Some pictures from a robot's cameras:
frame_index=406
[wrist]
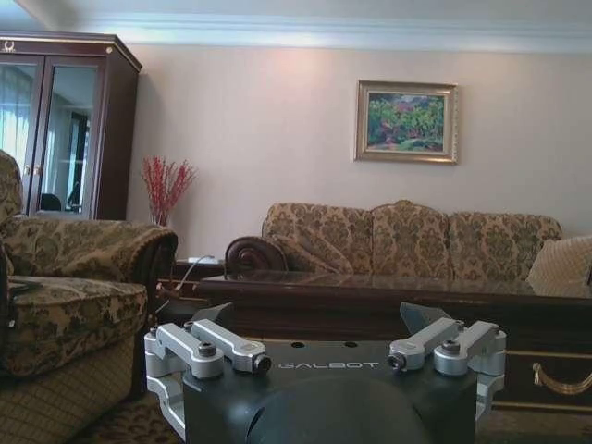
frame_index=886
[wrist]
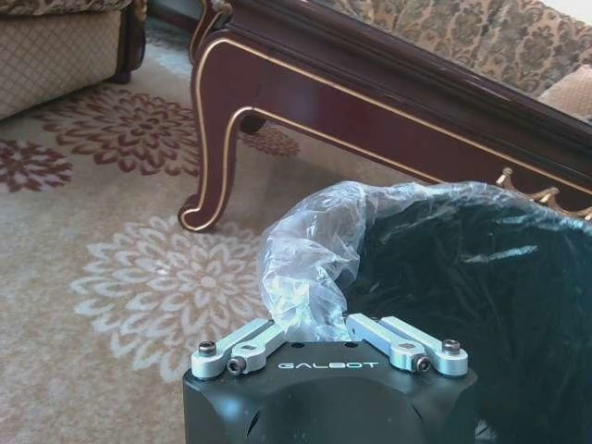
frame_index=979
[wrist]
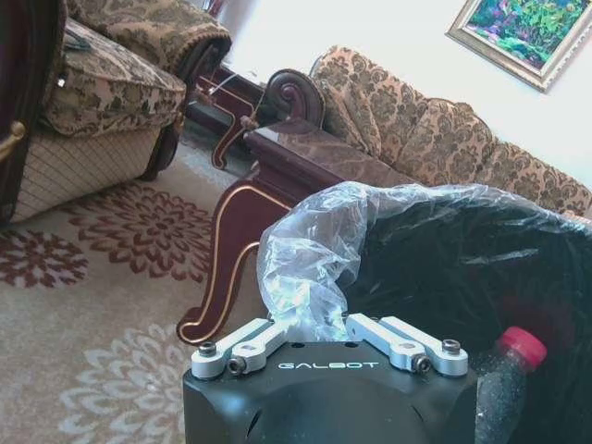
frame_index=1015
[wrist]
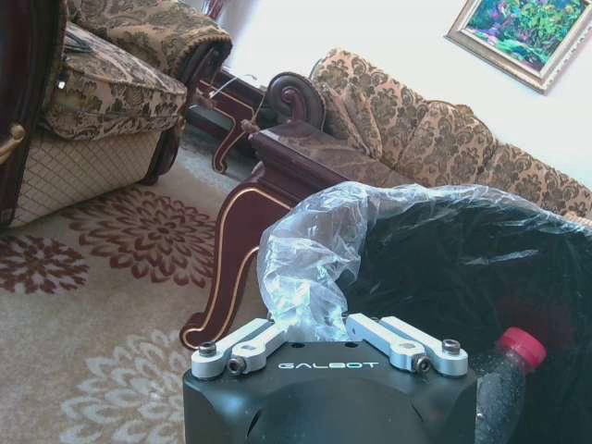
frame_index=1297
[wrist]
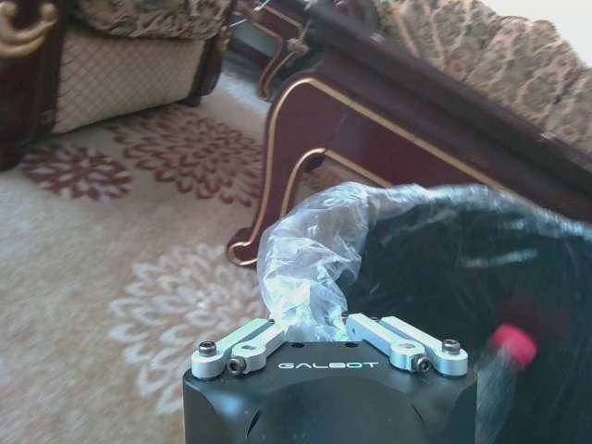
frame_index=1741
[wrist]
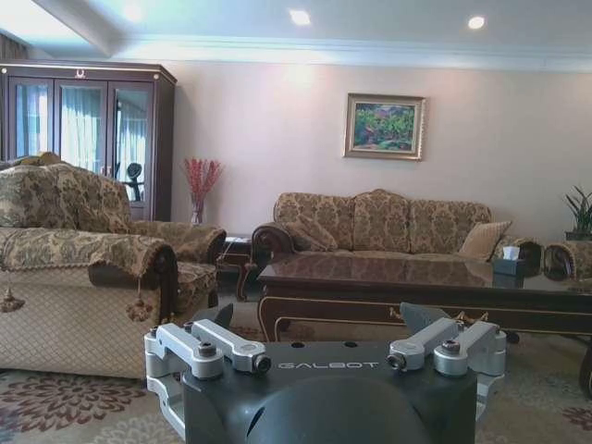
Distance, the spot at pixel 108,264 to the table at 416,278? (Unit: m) 1.34 meters
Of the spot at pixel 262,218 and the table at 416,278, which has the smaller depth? The table at 416,278
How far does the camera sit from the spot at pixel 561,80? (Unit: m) 3.57 meters
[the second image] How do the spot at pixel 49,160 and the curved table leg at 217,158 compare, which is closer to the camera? The curved table leg at 217,158
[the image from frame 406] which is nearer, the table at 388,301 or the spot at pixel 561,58 The table at 388,301
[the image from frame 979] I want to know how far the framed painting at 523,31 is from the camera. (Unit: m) 2.35 meters
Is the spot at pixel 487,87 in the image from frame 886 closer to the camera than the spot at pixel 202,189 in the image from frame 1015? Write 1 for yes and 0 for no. 1
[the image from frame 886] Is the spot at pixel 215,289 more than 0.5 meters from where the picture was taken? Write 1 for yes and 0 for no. 1
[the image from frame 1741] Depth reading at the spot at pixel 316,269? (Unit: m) 1.88 meters
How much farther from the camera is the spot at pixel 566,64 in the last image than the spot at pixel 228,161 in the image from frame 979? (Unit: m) 1.34 meters
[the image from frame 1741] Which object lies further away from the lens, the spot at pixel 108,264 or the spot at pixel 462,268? The spot at pixel 462,268
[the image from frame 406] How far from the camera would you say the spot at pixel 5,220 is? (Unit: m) 1.34 meters
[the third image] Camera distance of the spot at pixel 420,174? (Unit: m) 2.35 meters
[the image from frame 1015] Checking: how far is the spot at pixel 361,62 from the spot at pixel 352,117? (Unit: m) 0.61 meters
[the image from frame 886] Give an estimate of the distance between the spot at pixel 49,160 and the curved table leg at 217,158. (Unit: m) 0.43 meters
